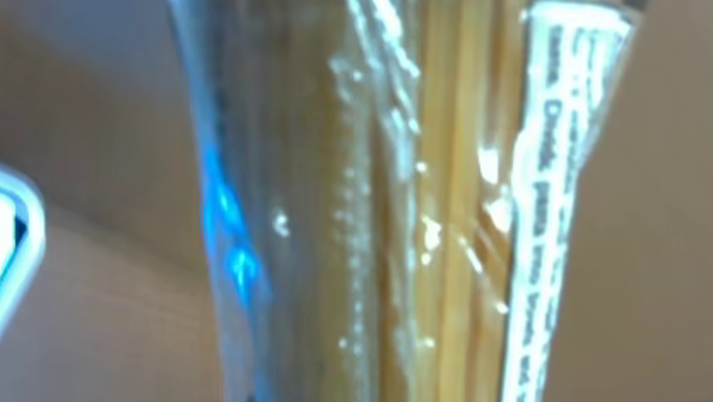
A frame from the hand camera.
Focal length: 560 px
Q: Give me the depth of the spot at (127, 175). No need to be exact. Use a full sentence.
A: Along the camera's viewing axis, the spot at (127, 175) is 40 cm out.
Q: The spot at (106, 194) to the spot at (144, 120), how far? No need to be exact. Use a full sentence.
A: The direct distance between the spot at (106, 194) and the spot at (144, 120) works out to 9 cm.
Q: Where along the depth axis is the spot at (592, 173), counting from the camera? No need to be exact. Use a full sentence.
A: Relative to the camera, the spot at (592, 173) sits at a depth of 35 cm.
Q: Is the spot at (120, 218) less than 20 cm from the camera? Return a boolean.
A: false
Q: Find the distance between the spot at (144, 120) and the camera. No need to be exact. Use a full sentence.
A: The spot at (144, 120) appears at a camera distance of 35 cm.
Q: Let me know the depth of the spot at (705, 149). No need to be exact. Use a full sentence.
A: From the lens, the spot at (705, 149) is about 32 cm away.
